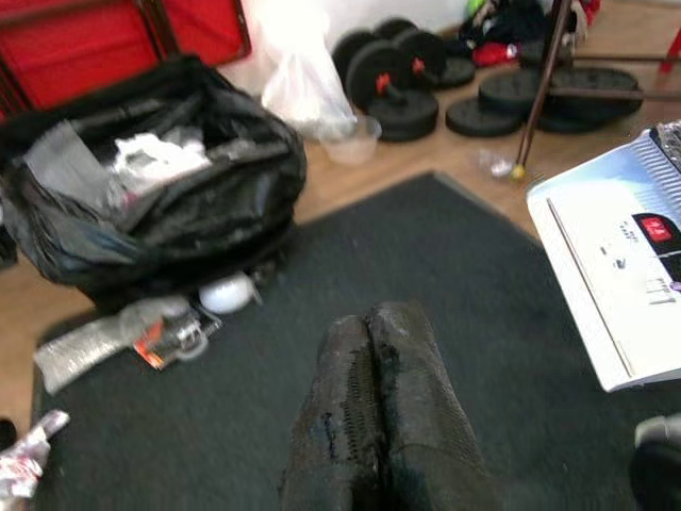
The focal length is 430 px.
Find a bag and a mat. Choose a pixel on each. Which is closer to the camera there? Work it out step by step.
Bag: at (161, 202), depth: about 71.2 cm
Mat: at (266, 425), depth: about 62.8 cm
Depths: 62.8 < 71.2
Closer: mat
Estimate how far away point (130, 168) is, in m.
0.846
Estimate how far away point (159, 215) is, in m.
0.716
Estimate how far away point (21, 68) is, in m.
1.000
